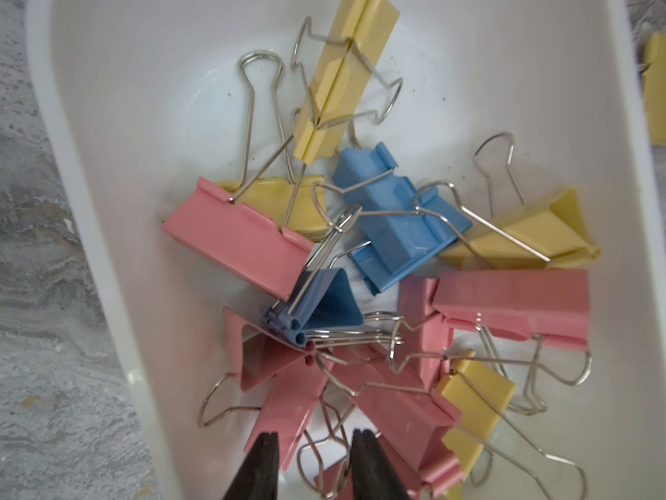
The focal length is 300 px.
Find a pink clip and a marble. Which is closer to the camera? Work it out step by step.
Pink clip: at (222, 229), depth ≈ 11.2 cm
Marble: at (22, 451), depth ≈ 14.0 cm
Depths: 11.2 < 14.0
Closer: pink clip
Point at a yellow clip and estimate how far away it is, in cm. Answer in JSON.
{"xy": [547, 224], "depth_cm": 11.0}
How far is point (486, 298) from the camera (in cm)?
12.2
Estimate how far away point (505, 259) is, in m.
0.125
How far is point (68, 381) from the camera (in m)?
0.140
